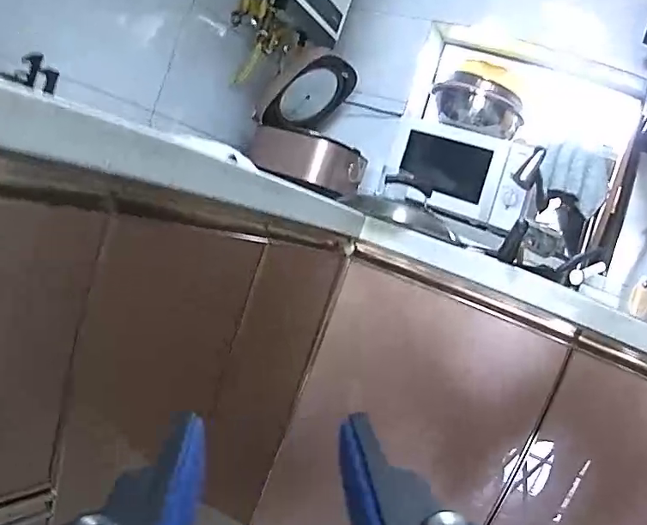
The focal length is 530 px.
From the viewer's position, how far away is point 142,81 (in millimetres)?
1123

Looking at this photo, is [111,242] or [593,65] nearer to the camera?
[111,242]

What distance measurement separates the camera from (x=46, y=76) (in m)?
0.647

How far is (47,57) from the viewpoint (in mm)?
875

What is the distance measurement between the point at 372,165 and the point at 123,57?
0.808 meters

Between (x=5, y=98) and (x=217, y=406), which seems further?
(x=217, y=406)

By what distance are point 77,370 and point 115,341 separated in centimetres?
5.3

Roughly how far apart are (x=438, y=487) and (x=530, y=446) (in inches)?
7.48

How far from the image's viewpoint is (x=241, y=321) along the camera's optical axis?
0.734 meters

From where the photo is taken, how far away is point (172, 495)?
0.278 feet

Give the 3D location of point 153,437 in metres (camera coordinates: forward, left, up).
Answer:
(0.630, 0.218, -0.227)

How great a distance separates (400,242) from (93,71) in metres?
0.723

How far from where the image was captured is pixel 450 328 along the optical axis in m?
0.923

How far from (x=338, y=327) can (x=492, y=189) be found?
0.674 metres

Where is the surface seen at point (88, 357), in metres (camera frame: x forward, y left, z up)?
(0.480, 0.232, -0.093)

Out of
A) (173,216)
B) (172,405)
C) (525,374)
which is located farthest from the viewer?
(525,374)

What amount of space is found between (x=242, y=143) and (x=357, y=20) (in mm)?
586

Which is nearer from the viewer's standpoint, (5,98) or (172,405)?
(5,98)

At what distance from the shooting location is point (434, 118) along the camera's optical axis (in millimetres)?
1534

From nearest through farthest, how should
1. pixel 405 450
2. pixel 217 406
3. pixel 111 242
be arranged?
pixel 111 242 → pixel 217 406 → pixel 405 450

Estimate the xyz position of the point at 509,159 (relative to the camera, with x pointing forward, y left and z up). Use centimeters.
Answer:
(138.2, -51.7, 28.5)

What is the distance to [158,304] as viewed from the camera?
1.825 ft

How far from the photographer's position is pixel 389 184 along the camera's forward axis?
1125 millimetres
